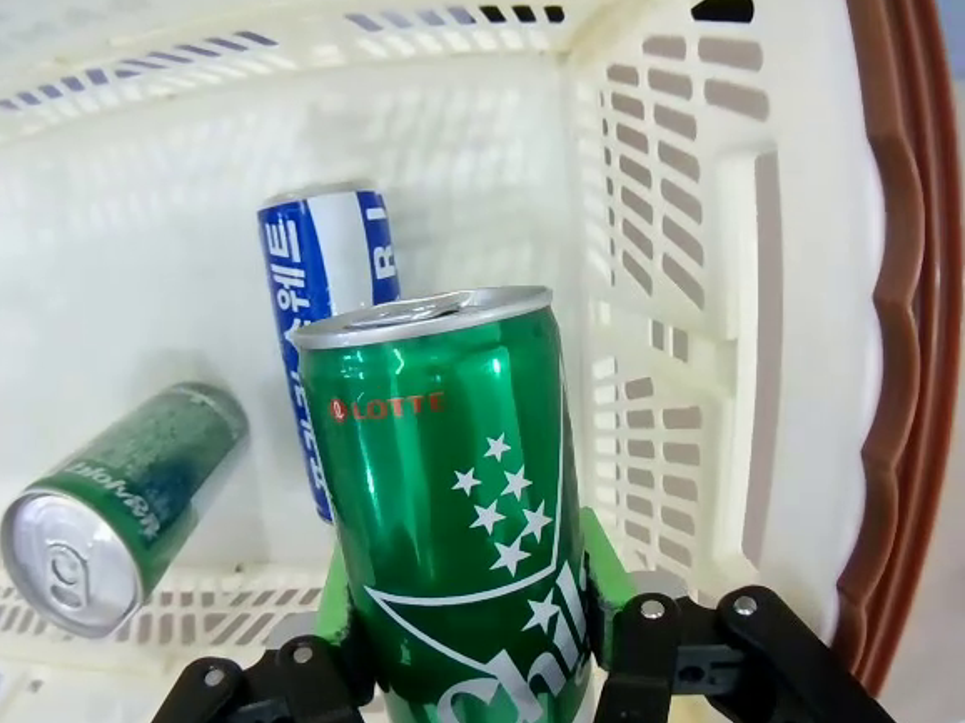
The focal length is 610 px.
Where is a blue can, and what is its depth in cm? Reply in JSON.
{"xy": [324, 234], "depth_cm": 21.1}
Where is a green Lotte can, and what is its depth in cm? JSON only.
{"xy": [436, 393], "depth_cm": 9.5}
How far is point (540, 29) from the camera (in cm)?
20.3
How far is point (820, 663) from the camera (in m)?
0.077
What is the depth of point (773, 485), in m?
0.122
